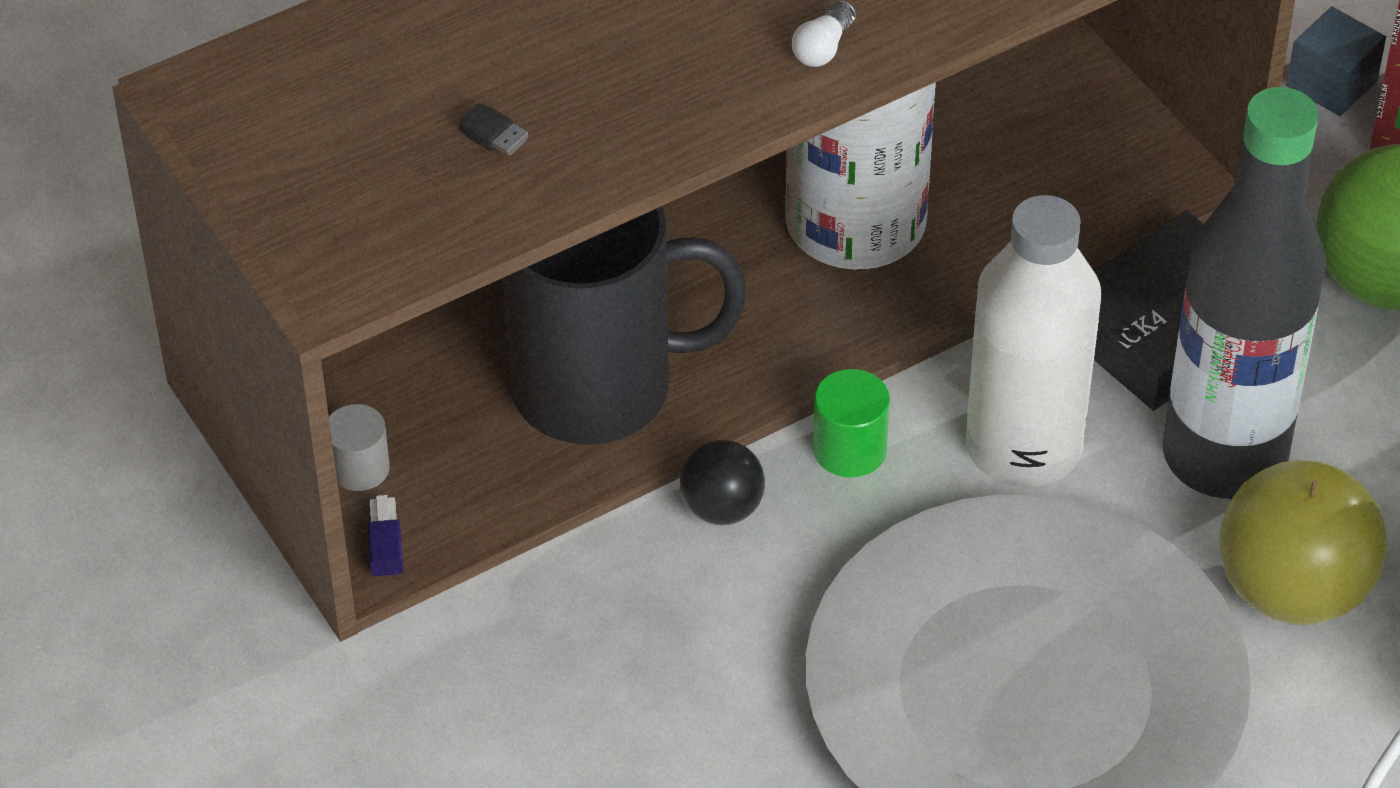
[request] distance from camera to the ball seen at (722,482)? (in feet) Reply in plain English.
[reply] Its depth is about 5.5 feet.
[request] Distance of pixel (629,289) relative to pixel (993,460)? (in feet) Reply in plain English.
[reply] That's roughly 0.6 feet.
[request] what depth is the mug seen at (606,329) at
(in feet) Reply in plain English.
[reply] Close to 5.5 feet.
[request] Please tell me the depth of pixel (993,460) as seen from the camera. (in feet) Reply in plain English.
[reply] Looks like 5.6 feet.
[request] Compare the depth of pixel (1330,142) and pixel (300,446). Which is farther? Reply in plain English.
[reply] The more distant is pixel (1330,142).
